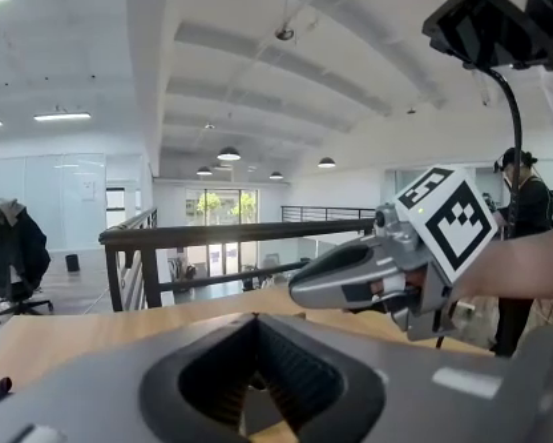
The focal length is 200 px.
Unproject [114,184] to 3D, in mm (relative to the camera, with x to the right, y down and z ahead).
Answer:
(-3548, -820, 3596)

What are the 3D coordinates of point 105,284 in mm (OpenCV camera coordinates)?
(-2265, 867, 2094)

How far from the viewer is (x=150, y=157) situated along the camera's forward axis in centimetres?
346.8

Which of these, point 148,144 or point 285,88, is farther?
point 285,88

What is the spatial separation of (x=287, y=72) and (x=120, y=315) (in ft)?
12.908

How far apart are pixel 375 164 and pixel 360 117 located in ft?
4.158

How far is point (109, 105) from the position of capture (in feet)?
9.777

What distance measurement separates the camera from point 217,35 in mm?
2152

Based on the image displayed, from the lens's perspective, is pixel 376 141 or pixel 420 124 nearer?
pixel 420 124

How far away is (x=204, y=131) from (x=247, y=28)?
297.5cm

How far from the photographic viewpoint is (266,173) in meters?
5.835

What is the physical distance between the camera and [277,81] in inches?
131.00

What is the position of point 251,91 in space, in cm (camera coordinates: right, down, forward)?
(-45.1, -263.6, 360.5)

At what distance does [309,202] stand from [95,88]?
19.116 feet

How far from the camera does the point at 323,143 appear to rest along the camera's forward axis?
5.672 m

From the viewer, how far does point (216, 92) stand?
11.310 feet

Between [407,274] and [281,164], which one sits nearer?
[407,274]

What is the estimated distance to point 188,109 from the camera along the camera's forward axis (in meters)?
3.883

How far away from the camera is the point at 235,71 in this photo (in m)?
2.984

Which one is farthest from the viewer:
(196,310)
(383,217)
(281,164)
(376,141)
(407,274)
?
(281,164)

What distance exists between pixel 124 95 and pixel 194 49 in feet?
6.016

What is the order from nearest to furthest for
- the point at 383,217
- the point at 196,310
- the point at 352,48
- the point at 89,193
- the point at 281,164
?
the point at 383,217, the point at 196,310, the point at 352,48, the point at 89,193, the point at 281,164

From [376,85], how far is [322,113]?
1541 millimetres
